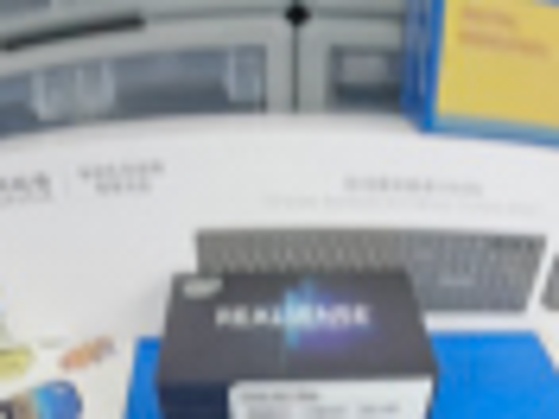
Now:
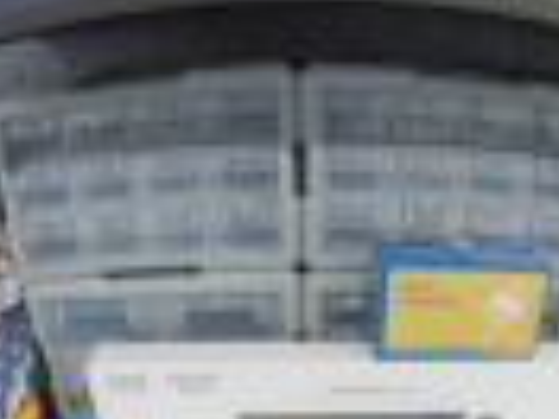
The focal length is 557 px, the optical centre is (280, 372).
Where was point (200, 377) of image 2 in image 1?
[133, 168]
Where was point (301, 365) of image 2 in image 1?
[299, 138]
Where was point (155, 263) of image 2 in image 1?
[74, 16]
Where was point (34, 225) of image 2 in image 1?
out of view
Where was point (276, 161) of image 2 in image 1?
out of view
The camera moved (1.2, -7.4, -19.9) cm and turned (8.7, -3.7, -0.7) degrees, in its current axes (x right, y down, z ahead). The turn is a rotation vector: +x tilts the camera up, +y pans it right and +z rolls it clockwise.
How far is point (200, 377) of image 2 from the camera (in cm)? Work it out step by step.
Same point in image 1: (133, 168)
Lens distortion: too large to triangulate
Depth: about 50.5 cm
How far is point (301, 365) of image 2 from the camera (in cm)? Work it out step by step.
Same point in image 1: (299, 138)
Lens distortion: too large to triangulate
Depth: about 49.2 cm
